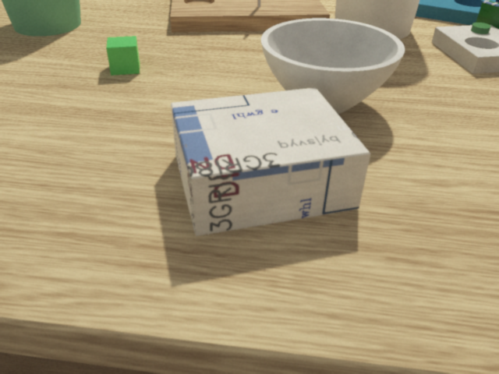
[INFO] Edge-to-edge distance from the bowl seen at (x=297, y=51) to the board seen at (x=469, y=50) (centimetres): 11.4 cm
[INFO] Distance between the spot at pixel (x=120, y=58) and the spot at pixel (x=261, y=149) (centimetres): 22.4 cm
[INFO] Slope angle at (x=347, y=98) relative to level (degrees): 55 deg
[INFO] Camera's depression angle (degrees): 38 deg
